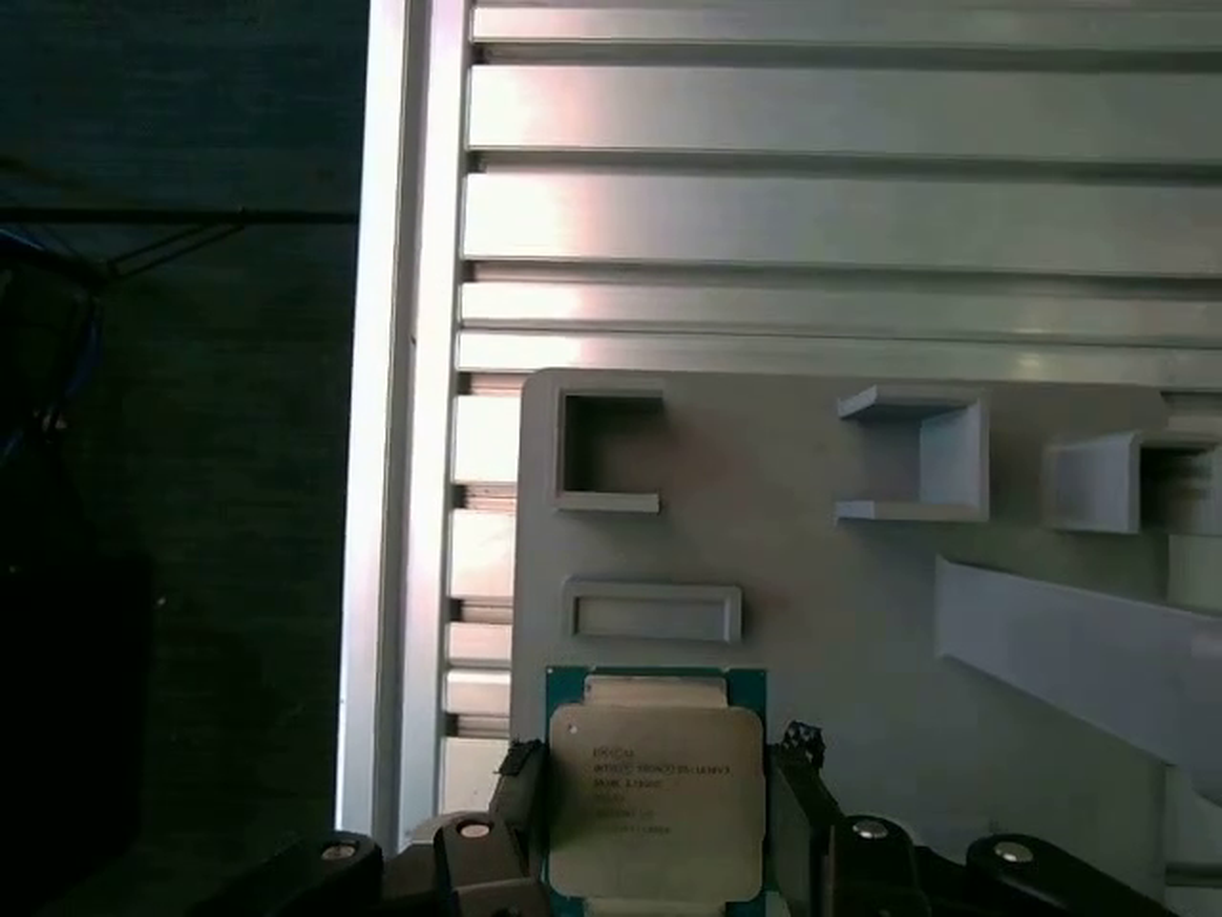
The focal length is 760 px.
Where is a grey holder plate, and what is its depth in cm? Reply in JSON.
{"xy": [860, 633], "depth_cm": 25.3}
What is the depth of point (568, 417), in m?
0.224
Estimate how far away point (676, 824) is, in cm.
15.0
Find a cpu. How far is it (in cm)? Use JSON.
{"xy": [653, 805], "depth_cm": 15.1}
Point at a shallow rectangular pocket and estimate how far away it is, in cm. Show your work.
Location: (653, 612)
Edges: (565, 608), (742, 615)
Size in the image = √((742 − 565)² + (615 − 608)²) = 177 px
Real size ≈ 5.7 cm
Distance from the camera = focal length × real size ÷ size in the image = 760 × 5.7 ÷ 177 = 24.5 cm
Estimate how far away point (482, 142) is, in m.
0.269
